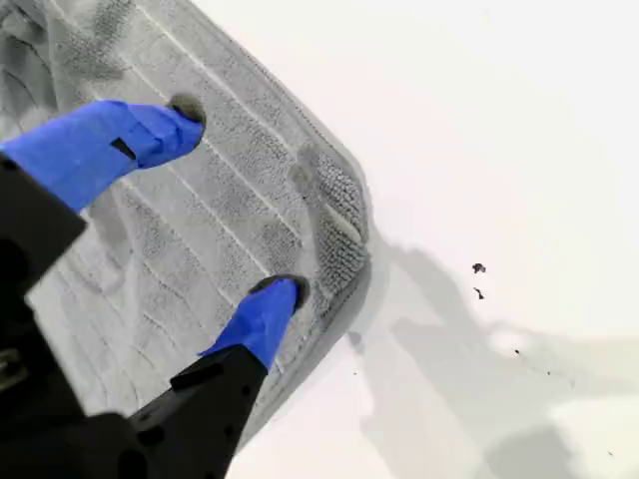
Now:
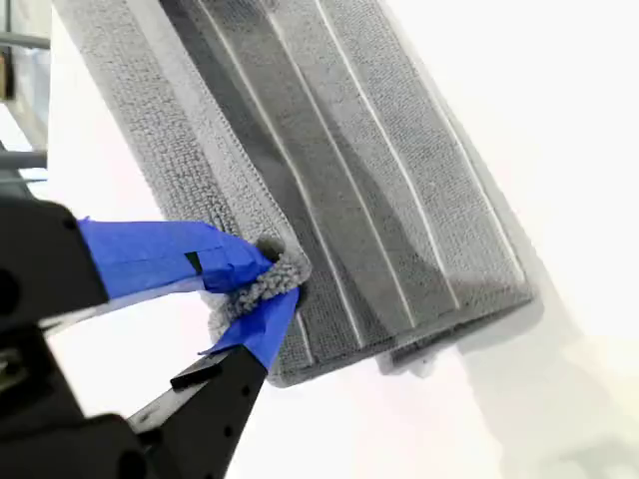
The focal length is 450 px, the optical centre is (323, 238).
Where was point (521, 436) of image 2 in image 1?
out of view
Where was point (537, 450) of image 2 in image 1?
out of view
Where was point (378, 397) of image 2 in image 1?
out of view
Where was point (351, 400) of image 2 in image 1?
out of view
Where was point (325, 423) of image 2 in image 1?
out of view
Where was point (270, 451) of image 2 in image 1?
out of view
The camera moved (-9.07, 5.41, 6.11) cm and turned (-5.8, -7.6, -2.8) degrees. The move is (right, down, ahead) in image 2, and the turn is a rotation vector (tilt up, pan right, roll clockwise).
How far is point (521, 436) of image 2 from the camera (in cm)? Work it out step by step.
In image 1: out of view, so can't triangulate
Estimated depth ~ 18.4 cm
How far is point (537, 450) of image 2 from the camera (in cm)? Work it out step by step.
In image 1: out of view, so can't triangulate
Estimated depth ~ 18.0 cm
